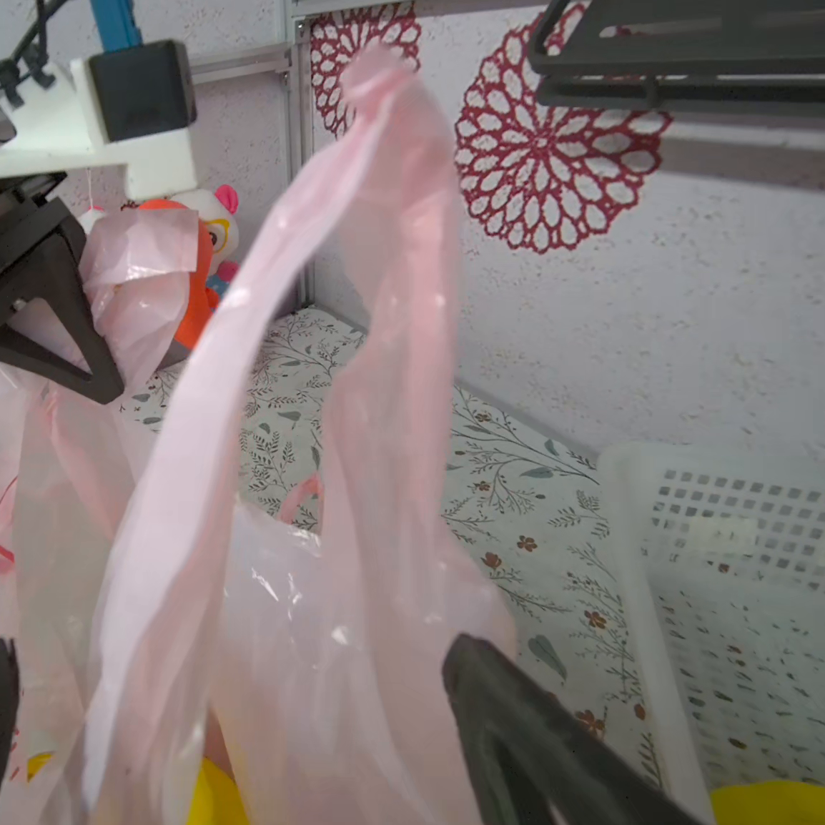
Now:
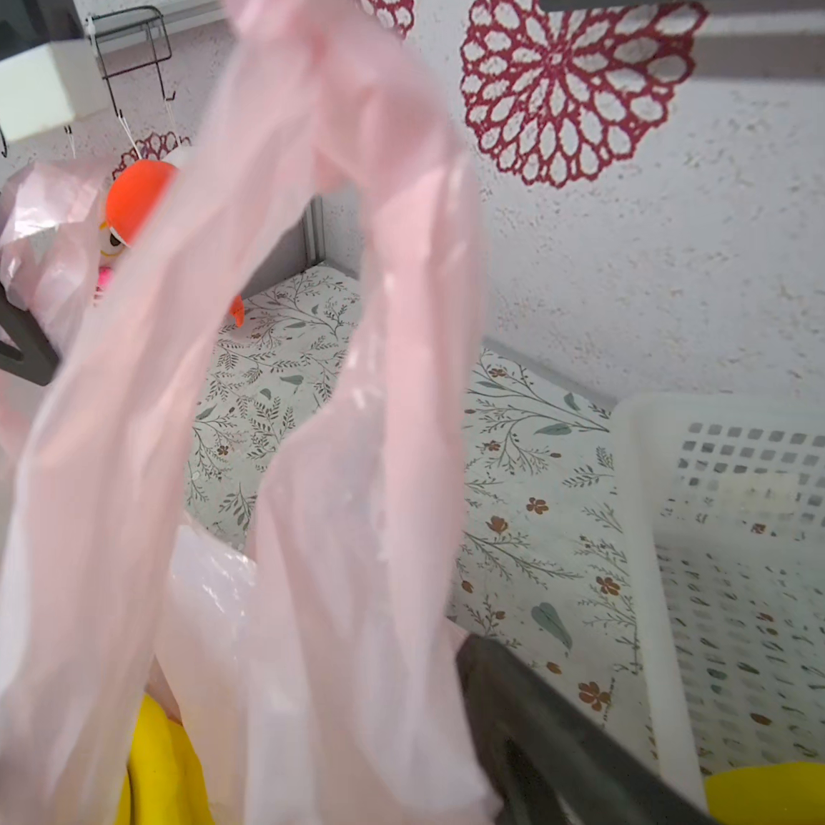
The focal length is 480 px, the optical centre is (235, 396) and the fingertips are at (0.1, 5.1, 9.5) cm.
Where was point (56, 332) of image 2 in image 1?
[126, 357]
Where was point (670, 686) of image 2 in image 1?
[672, 712]
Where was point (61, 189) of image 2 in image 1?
[168, 240]
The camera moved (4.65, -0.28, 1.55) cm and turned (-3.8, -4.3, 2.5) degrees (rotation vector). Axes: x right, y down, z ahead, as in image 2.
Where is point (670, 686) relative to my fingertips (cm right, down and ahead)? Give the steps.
Same point in image 1: (672, 712)
Lens distortion: small
With the camera's turn undone = (672, 712) rotated by (3.8, 4.3, -2.5) degrees = (736, 669)
Parallax in x = 736 - 670 = 66 px
Pixels from centre = 736 - 235 = 501 px
Depth = (focal length · move right - pixels from centre · move ahead) / parallax = (480 · 4.65 - 501 · 1.55) / 66 = (2232 - 776.55) / 66 = 1455.45 / 66 = 22.1 cm
Right of the camera ≈ 20.1 cm
Down from the camera ≈ 12.6 cm
Offset = (right, down, depth) - fingertips = (20.1, 12.6, 22.1) - (0.1, 5.1, 9.5) = (20.0, 7.5, 12.6) cm
Between the fingers? no
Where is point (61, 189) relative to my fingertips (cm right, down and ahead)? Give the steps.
Same point in image 1: (168, 240)
Lens distortion: small
With the camera's turn undone = (168, 240) rotated by (3.8, 4.3, -2.5) degrees = (196, 208)
Parallax in x = 196 - 61 = 135 px
Pixels from centre = 196 - 235 = -39 px
Depth = (focal length · move right - pixels from centre · move ahead) / parallax = (480 · 4.65 - (-39) · 1.55) / 135 = (2232 - (-60.45)) / 135 = 2292.45 / 135 = 17.0 cm
Right of the camera ≈ -6.2 cm
Down from the camera ≈ -6.8 cm
Offset = (right, down, depth) - fingertips = (-6.2, -6.8, 17.0) - (0.1, 5.1, 9.5) = (-6.3, -11.9, 7.5) cm
Between the fingers? no
